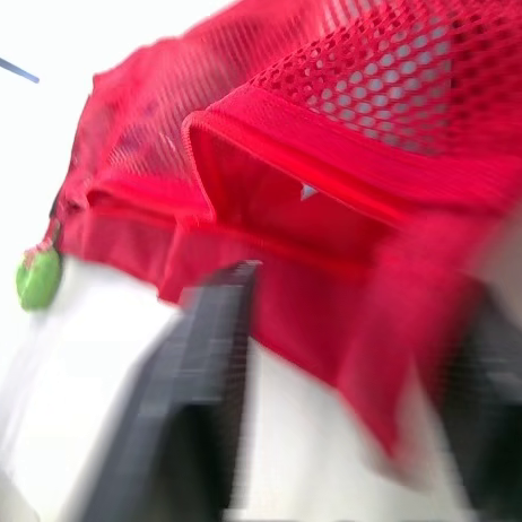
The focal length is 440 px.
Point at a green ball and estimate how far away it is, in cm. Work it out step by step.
Pixel: (37, 273)
Endpoints: (38, 252), (38, 309)
Apparent size = 309 − 252 = 57 px
Real size ≈ 4.4 cm
Distance from the camera = focal length × real size ÷ apparent size = 440 × 4.4 ÷ 57 = 34.0 cm
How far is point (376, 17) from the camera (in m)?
0.117
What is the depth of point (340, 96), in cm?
11.5
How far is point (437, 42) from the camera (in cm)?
10.4
